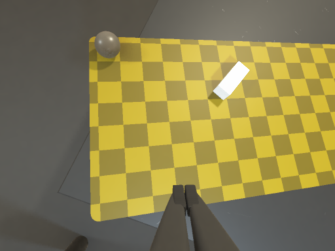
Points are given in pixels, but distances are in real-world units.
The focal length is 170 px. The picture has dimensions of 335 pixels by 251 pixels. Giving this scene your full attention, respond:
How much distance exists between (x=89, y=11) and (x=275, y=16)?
4.677ft

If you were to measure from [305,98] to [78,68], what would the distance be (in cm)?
131.3

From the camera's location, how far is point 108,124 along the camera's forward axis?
26.9 cm

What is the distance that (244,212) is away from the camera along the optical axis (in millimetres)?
275

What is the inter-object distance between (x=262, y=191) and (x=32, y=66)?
4.870 feet

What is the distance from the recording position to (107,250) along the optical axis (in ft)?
3.299

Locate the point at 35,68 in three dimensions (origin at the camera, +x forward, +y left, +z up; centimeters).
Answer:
(116.8, 90.0, 38.6)

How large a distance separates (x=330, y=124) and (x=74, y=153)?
1198mm

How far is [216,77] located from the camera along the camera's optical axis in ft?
1.057

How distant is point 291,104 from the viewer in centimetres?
33.8

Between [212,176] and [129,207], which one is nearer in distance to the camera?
[129,207]

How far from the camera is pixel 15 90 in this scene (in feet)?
3.657

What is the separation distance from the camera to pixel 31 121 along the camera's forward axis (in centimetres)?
109.0

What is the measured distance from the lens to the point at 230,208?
27.3cm

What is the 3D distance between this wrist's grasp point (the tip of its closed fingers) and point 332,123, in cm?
40.6

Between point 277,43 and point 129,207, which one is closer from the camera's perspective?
point 129,207

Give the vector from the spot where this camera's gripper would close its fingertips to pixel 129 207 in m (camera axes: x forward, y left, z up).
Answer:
(0.144, 0.064, -0.079)

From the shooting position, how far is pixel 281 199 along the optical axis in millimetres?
291

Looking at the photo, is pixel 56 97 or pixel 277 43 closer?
pixel 277 43

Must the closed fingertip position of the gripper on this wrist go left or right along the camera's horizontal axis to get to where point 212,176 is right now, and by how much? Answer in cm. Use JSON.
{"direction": "right", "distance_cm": 6.3}

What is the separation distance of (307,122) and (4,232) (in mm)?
1449

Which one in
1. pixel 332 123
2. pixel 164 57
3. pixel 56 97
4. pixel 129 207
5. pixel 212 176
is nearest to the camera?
pixel 129 207

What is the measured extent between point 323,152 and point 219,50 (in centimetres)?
27.9

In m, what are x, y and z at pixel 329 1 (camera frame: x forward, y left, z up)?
(0.431, -0.408, 0.312)

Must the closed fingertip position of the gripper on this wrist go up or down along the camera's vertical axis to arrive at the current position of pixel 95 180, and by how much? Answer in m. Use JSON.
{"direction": "down", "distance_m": 0.041}

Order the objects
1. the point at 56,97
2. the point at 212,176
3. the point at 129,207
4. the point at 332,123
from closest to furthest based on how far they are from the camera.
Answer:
the point at 129,207
the point at 212,176
the point at 332,123
the point at 56,97

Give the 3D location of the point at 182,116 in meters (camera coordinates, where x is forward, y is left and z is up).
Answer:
(0.293, -0.025, 0.016)
